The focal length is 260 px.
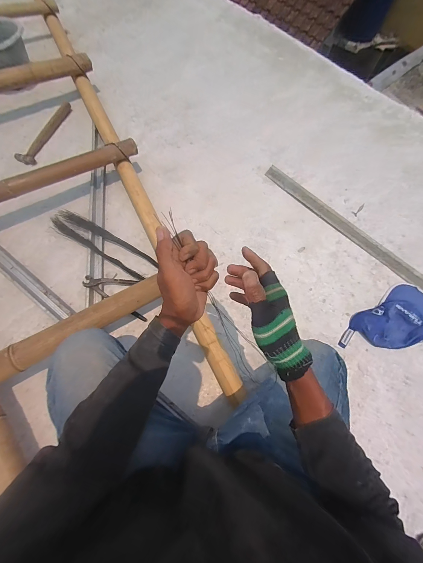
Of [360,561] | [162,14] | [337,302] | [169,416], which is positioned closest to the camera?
[360,561]

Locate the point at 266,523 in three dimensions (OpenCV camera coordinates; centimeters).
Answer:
(5.5, 24.0, 25.6)

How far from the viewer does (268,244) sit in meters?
0.902

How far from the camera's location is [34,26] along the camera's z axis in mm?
1183

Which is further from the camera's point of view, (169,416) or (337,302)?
(337,302)

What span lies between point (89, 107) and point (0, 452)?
3.750 feet

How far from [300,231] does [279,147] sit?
39.2cm

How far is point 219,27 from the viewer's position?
1.332m

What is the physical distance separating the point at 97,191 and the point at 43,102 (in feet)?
1.863

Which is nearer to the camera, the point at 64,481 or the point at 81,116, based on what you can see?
the point at 64,481

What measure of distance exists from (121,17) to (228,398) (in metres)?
1.915

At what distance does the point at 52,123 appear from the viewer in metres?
1.031

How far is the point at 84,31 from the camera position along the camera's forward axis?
4.178 ft

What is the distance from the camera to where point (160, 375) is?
1.232ft

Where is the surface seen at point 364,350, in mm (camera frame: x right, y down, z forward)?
(459, 209, 778)

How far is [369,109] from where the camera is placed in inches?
45.72

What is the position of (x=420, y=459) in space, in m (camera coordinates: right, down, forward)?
(0.560, 0.477, 0.694)

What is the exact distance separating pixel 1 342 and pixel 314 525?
855mm

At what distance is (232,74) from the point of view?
1.220m

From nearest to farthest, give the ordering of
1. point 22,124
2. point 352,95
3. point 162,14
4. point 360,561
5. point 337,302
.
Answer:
point 360,561
point 337,302
point 22,124
point 352,95
point 162,14

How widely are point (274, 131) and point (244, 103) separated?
8.27 inches

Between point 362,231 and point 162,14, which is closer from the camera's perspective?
point 362,231

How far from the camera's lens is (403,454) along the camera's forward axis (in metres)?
0.688
